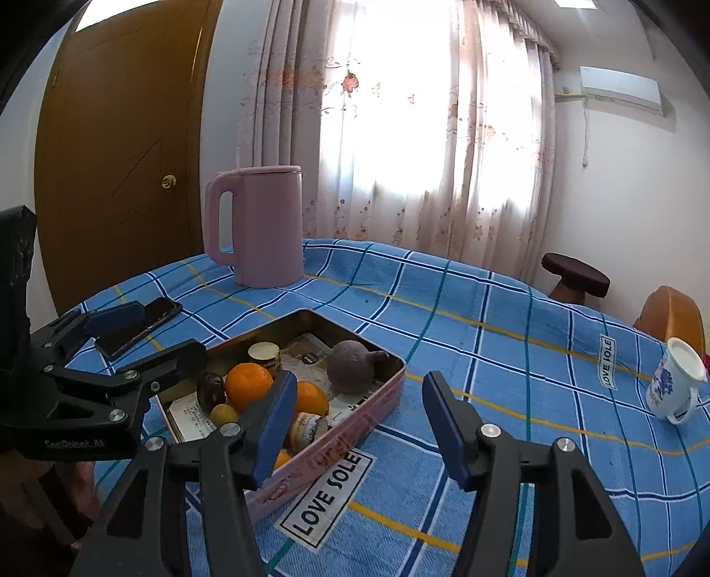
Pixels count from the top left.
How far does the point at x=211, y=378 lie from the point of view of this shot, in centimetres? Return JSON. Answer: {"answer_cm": 21.4}
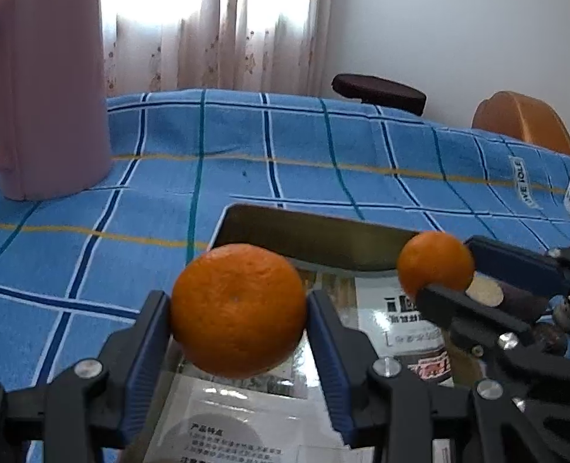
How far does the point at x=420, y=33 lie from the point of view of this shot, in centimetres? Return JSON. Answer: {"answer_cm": 211.3}
